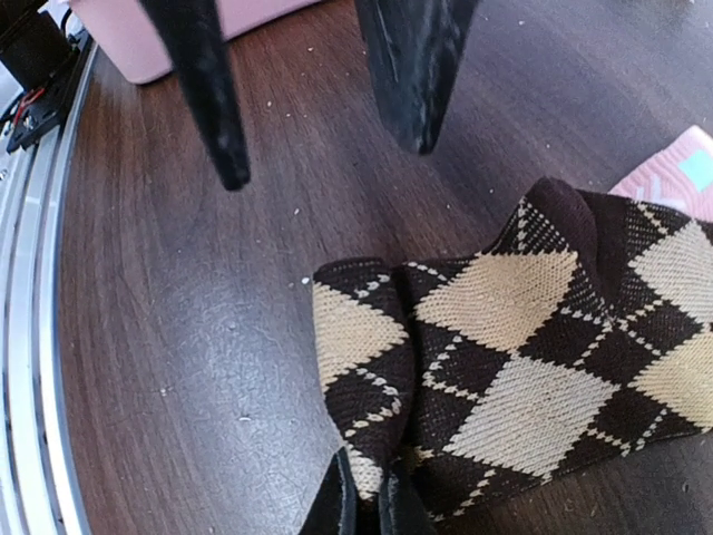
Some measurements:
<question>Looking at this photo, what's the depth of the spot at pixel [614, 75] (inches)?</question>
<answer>6.0 in</answer>
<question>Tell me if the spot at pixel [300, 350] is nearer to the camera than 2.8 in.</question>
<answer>no</answer>
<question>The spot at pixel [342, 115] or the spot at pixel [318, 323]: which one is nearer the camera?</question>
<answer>the spot at pixel [318, 323]</answer>
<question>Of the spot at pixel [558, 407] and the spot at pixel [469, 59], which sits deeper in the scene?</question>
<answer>the spot at pixel [469, 59]</answer>
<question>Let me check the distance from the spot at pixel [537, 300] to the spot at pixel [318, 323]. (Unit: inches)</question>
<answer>2.5 in</answer>
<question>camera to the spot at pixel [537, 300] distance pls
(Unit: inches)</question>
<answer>4.0 in</answer>
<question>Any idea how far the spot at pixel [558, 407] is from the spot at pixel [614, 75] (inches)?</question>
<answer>6.9 in</answer>
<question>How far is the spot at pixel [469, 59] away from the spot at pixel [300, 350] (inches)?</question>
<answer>6.3 in</answer>
